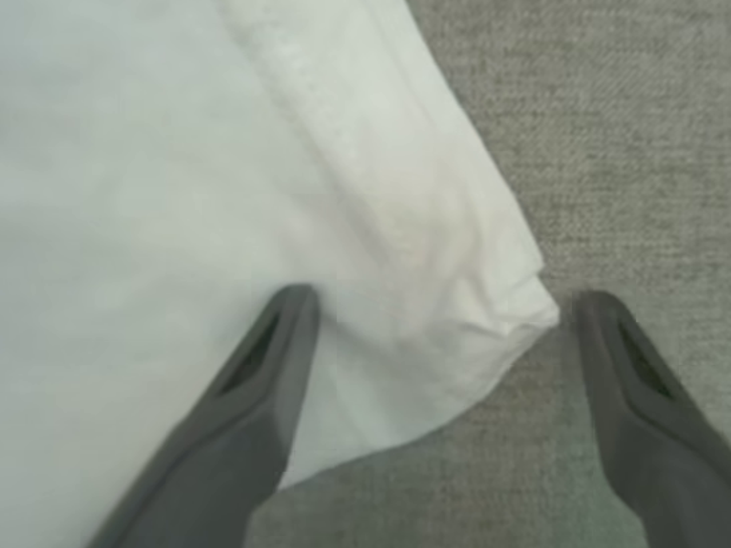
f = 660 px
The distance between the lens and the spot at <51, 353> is 0.10 m.
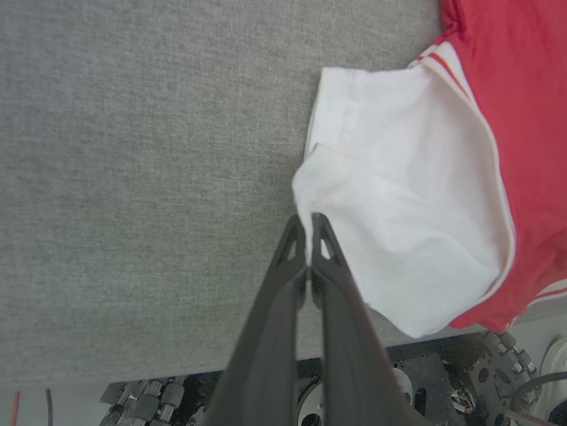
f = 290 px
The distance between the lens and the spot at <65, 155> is 0.10 m.
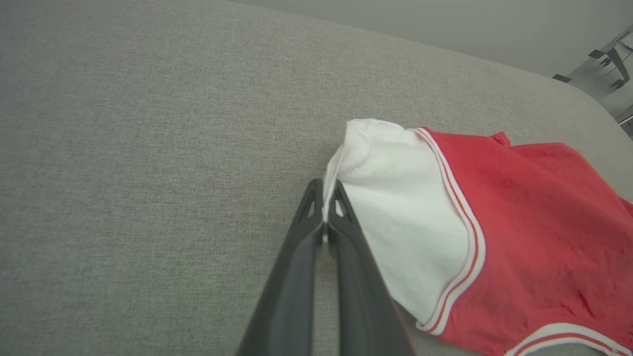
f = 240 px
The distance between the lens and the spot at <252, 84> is 0.23 m.
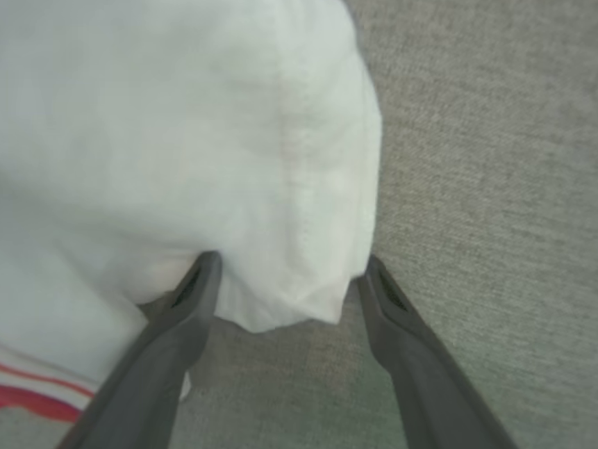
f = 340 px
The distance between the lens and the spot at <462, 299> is 0.09 m.
